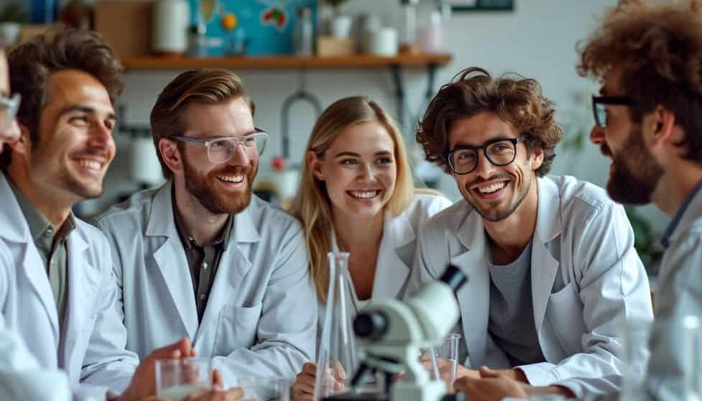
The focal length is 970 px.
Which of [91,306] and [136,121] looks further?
[136,121]

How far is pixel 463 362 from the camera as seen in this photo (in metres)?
2.44

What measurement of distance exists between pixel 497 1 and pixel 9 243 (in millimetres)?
3636

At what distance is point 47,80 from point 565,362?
1.29 metres

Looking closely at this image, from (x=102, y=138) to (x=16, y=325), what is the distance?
442mm

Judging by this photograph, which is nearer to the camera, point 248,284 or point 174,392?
point 174,392

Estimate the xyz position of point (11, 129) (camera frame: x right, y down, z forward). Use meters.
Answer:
(-0.55, -0.12, 1.58)

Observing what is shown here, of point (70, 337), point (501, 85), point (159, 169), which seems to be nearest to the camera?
point (70, 337)

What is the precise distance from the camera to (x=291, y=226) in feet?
9.06

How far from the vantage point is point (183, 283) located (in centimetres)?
255

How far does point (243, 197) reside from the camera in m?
2.60

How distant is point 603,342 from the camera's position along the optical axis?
228 centimetres

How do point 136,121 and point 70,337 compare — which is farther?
point 136,121

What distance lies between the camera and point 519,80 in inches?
99.7

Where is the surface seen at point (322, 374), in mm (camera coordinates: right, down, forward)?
(-50, 301, 1674)

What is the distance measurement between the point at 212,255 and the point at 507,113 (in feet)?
2.88

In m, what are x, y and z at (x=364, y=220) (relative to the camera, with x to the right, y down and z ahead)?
(0.04, 0.06, 2.84)

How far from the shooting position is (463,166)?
2.47 metres

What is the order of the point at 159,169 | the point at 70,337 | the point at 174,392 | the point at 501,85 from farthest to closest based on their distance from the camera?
1. the point at 159,169
2. the point at 501,85
3. the point at 70,337
4. the point at 174,392

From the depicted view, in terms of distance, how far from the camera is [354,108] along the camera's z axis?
9.24 feet

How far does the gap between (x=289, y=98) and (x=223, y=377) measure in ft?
12.1

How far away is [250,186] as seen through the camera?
2.64 m

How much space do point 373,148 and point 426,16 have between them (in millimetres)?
2442
